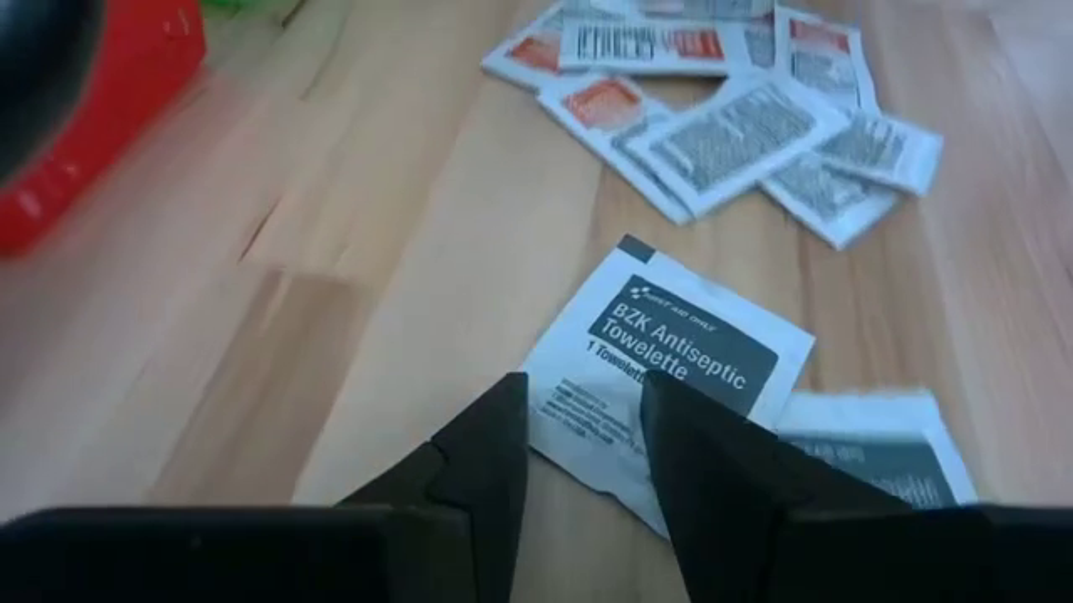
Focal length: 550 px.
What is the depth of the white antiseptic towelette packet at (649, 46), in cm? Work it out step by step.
True size ≈ 4.9 cm
Edges: (561, 41), (747, 52)
Size in pixels = sqrt((747 - 561)^2 + (52 - 41)^2) = 186 px
Depth = focal length * true size / size in pixels = 550 * 4.9 / 186 = 14.5 cm
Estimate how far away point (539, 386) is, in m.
0.097
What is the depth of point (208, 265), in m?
0.108
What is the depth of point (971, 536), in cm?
3.5
